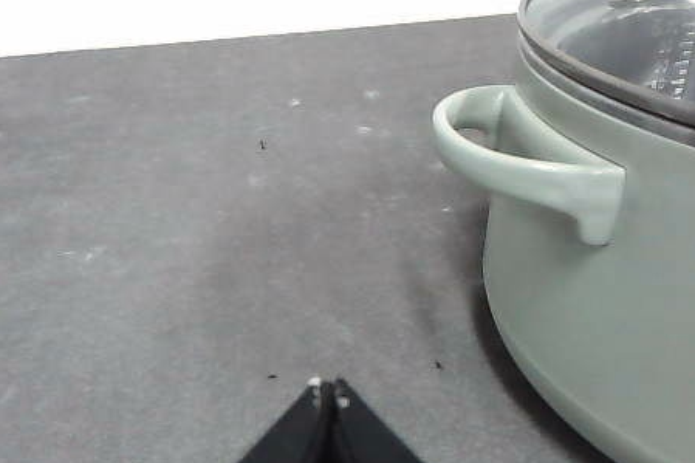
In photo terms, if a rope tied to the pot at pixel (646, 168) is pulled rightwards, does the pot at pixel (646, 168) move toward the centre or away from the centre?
away from the centre
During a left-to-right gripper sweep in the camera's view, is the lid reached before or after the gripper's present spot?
after
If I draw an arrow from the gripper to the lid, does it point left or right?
right
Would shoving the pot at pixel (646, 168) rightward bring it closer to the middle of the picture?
no
